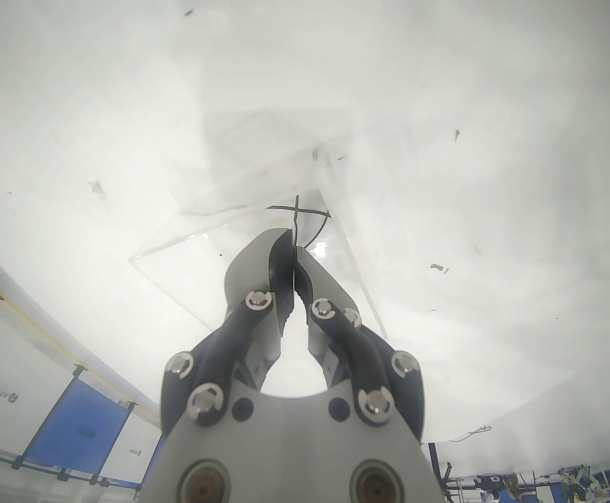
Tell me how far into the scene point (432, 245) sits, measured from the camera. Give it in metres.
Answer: 0.130 metres
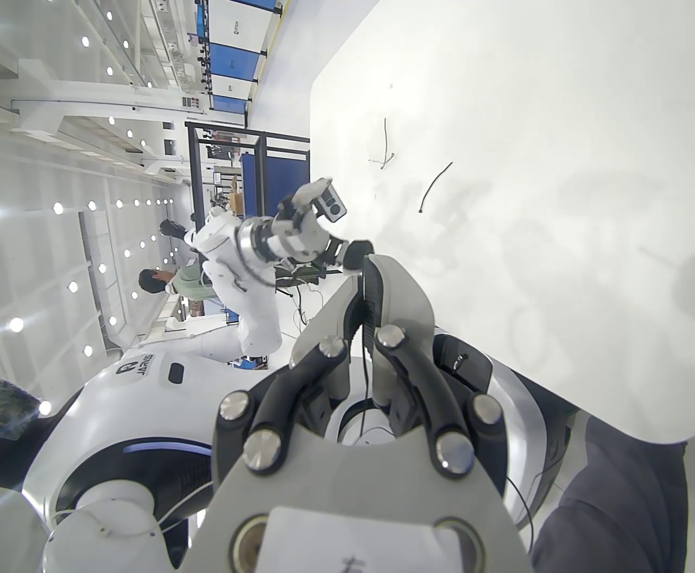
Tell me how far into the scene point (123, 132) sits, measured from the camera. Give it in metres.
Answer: 4.805 metres
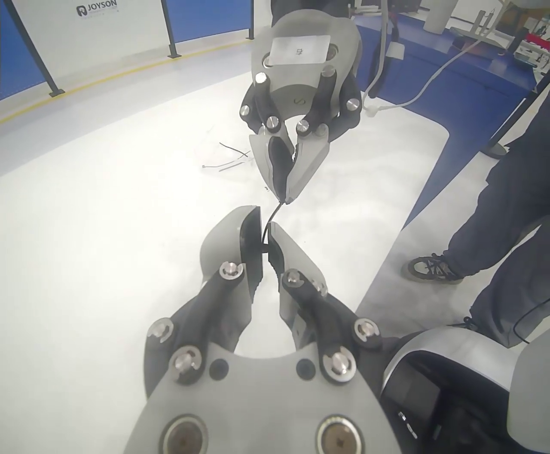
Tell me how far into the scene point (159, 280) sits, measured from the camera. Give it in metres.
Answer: 0.253 metres
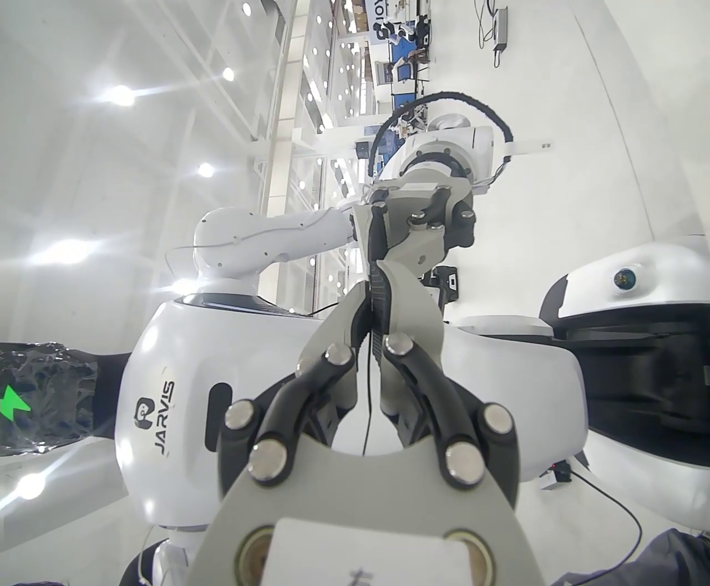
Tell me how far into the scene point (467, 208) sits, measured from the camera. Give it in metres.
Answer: 0.173 metres
